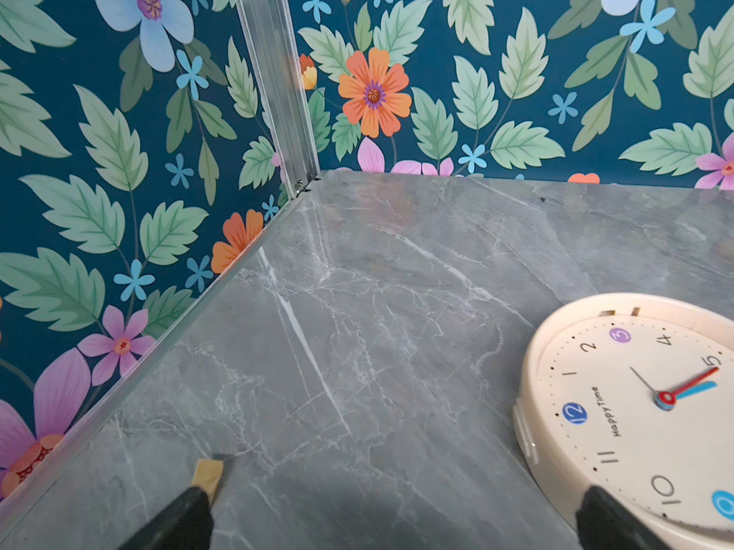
1. What distance is the clock at pixel (x=683, y=420) from the camera at?
A: 7.1 cm B: 15.2 cm
B: 15.2 cm
2. Check: pixel (x=177, y=418) nearer than 43 cm to camera?
A: Yes B: No
A: Yes
3. Tell me how far into the scene pixel (x=427, y=289) sits, measured from the camera.
A: 28.9 cm B: 19.5 cm C: 42.7 cm
A: 28.9 cm
4. Tell me: pixel (x=104, y=480) or pixel (x=565, y=40), which is nearer the camera?
A: pixel (x=104, y=480) B: pixel (x=565, y=40)
A: pixel (x=104, y=480)
5. What depth would a depth sensor at the camera report for pixel (x=607, y=412)?
A: 16.0 cm B: 10.4 cm
A: 16.0 cm
6. Let me know the depth of pixel (x=165, y=96).
A: 7.8 cm B: 16.4 cm C: 72.6 cm D: 34.5 cm
D: 34.5 cm
7. i need the depth for pixel (x=391, y=127)
A: 158.8 cm B: 85.4 cm C: 24.7 cm D: 45.9 cm
D: 45.9 cm
